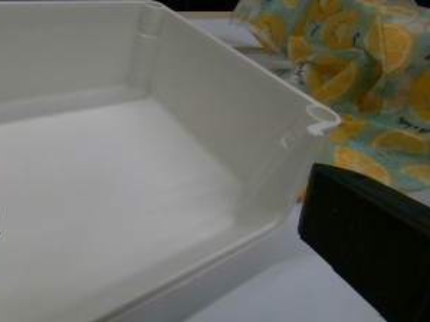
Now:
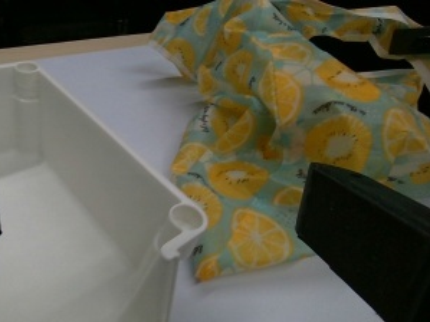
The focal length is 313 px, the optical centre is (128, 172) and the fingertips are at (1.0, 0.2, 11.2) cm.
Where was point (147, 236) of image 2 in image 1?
[266, 145]
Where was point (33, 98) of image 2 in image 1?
[154, 35]
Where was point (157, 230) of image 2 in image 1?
[282, 134]
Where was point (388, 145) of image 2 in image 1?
out of view
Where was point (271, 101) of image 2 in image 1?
[378, 51]
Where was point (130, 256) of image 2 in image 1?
[239, 172]
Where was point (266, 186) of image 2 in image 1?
[365, 129]
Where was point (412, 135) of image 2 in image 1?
out of view
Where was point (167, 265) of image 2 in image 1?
[312, 141]
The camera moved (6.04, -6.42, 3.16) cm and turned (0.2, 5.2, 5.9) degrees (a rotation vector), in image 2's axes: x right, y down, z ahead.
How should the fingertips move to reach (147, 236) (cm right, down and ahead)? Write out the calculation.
In image 1: (266, 145)
Lens distortion: small
With the camera's turn undone = (266, 145) rotated by (-0.2, -5.2, -5.9) degrees = (230, 135)
Parallax in y = 135 - 236 = -101 px
Pixels from centre = 135 - 172 = -37 px
Depth = (focal length * move down - pixels from centre * move ahead) / parallax = (313 * (-6.42) - (-37) * 3.16) / (-101) = (-2009.46 - (-116.92)) / (-101) = -1892.54 / (-101) = 18.7 cm
Right of the camera = (x - centre x) * depth / focal length = (147 - 128) * 18.7 / 313 = 1.1 cm
Down from the camera = (y - centre y) * depth / focal length = (236 - 172) * 18.7 / 313 = 3.8 cm
From the fingertips = (right, down, depth) - fingertips = (1.1, 3.8, 18.7) - (1.0, 0.2, 11.2) = (0.1, 3.6, 7.5) cm
Between the fingers? no
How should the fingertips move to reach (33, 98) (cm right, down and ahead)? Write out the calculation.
In image 1: (154, 35)
Lens distortion: small
With the camera's turn undone = (154, 35) rotated by (-0.2, -5.2, -5.9) degrees = (111, 36)
Parallax in x = 111 - 33 = 78 px
Pixels from centre = 111 - 128 = -17 px
Depth = (focal length * move right - pixels from centre * move ahead) / parallax = (313 * 6.04 - (-17) * 3.16) / 78 = (1890.52 - (-53.72)) / 78 = 1944.24 / 78 = 24.9 cm
Right of the camera = (x - centre x) * depth / focal length = (33 - 128) * 24.9 / 313 = -7.6 cm
Down from the camera = (y - centre y) * depth / focal length = (98 - 172) * 24.9 / 313 = -5.9 cm
From the fingertips = (right, down, depth) - fingertips = (-7.6, -5.9, 24.9) - (1.0, 0.2, 11.2) = (-8.6, -6.1, 13.7) cm
Between the fingers? no
